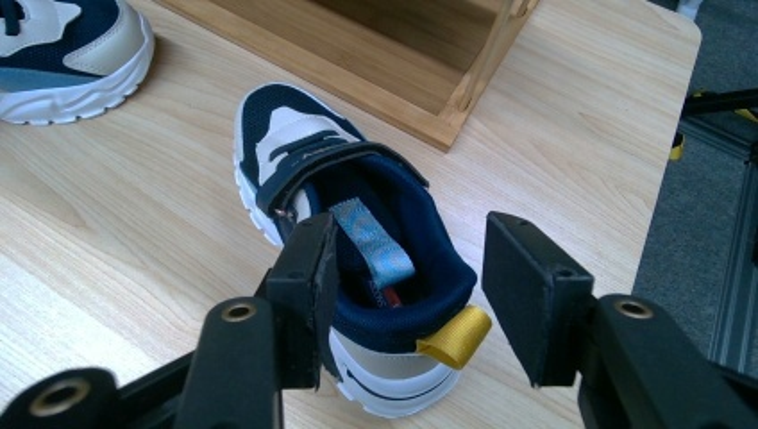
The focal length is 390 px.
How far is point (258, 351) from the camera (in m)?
0.06
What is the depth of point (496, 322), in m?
0.25
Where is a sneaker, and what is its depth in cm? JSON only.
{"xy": [311, 170], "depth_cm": 17.6}
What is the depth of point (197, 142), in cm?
28.6
